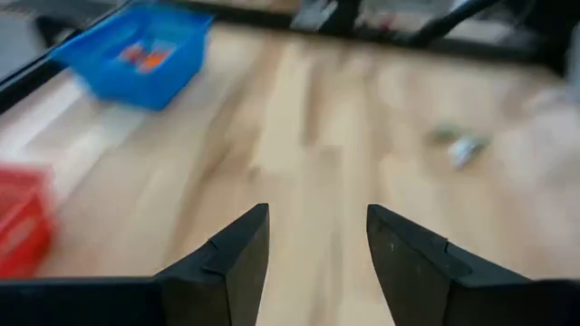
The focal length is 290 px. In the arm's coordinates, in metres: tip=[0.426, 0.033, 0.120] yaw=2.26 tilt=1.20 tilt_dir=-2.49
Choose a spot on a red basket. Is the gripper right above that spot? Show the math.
Red basket: pixel (27, 225)
Spot straight below the gripper: below the picture
Offset right in the picture ≈ -0.171 m
Offset up in the picture ≈ 0.041 m
Picture right, in the arm's axes = (cos(yaw), sin(yaw)) = (cos(2.26), sin(2.26)) = (-0.636, 0.772)
Picture up, in the arm's axes = (-sin(yaw), cos(yaw)) = (-0.772, -0.636)
Move = offset right × picture right + offset up × picture up = -0.171 × (-0.636, 0.772) + 0.041 × (-0.772, -0.636) = (0.077, -0.158) m
Goal = tip + move = (0.426, 0.033) + (0.077, -0.158) = (0.503, -0.125) m
Distance to move = √(0.077² + (-0.158)²) = 0.176 m
Lined up (within 0.02 m)? 0.176 ≥ 0.02, so no
